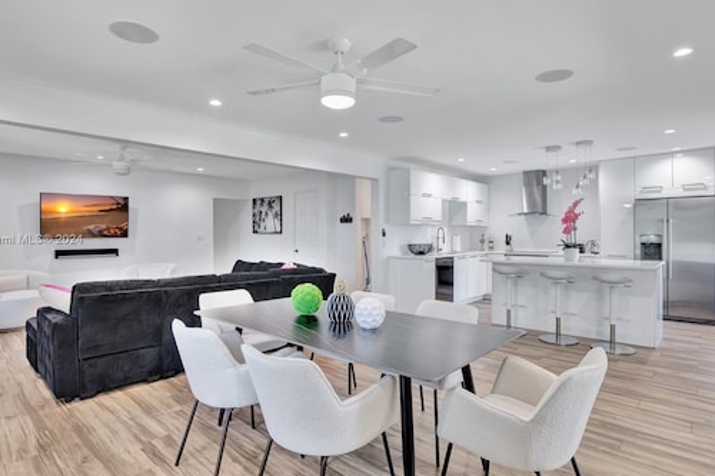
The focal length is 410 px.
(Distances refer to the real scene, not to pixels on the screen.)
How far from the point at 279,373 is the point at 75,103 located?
10.9 feet

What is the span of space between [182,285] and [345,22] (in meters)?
2.79

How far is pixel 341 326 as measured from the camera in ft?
7.92

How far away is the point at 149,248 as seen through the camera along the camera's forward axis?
7.90 m

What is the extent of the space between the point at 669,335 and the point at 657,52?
13.0 feet

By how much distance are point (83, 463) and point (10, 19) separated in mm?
2566

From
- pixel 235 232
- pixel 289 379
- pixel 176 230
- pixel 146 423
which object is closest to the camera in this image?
pixel 289 379

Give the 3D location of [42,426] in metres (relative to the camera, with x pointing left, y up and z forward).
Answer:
(2.15, -1.29, 2.82)

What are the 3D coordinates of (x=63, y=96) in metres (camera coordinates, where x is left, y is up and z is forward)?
(2.46, 1.18, 3.47)

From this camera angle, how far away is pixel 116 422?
9.46 feet

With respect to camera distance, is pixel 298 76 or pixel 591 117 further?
pixel 591 117

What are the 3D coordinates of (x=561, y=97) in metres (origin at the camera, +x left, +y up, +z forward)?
(-1.83, 1.26, 3.72)

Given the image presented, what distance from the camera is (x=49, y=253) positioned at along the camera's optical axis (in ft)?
22.0

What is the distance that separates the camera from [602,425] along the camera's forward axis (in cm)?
279

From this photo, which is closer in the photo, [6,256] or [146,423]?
[146,423]

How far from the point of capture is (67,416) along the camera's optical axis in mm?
2976

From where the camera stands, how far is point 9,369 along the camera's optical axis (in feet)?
13.2

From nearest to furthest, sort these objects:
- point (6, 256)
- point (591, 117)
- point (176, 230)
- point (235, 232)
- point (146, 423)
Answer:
point (146, 423), point (591, 117), point (6, 256), point (176, 230), point (235, 232)

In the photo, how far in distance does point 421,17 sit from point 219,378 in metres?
2.25

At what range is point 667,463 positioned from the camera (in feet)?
7.63

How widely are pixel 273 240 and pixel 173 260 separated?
2017mm

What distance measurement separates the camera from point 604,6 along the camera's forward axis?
7.31 feet

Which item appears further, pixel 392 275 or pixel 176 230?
pixel 176 230
